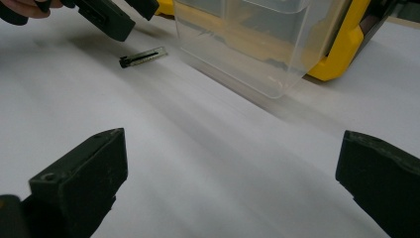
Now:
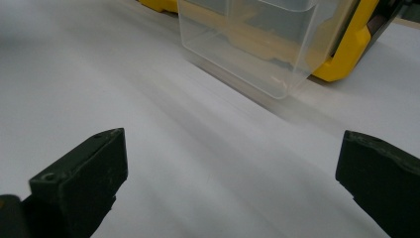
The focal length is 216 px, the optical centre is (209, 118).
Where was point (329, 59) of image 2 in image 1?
[323, 58]
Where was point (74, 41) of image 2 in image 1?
[73, 45]
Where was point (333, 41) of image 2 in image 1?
[327, 41]
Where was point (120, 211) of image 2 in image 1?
[120, 212]
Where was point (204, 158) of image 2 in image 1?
[202, 158]
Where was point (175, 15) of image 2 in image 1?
[172, 18]
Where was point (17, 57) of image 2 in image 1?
[16, 62]
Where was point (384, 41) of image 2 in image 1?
[379, 40]
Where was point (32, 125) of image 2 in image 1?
[32, 129]
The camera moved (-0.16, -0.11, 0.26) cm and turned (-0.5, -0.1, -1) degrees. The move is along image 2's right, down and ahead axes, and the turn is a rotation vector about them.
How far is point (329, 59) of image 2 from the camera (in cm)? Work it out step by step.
Same point in image 1: (323, 58)
Lens distortion: small
Corrected for the turn = (323, 58) rotated by (0.5, 0.1, 1) degrees = (325, 58)
Shift in x = 325 − 329 = -4 px, too small to triangulate
Depth ≈ 19.1 cm
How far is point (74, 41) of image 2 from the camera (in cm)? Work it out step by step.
Same point in image 1: (73, 45)
Lens distortion: small
Corrected for the turn = (73, 45) rotated by (0.5, 0.1, 1) degrees = (74, 41)
Shift in x = 74 − 74 = 0 px, too small to triangulate
Depth ≈ 26.7 cm
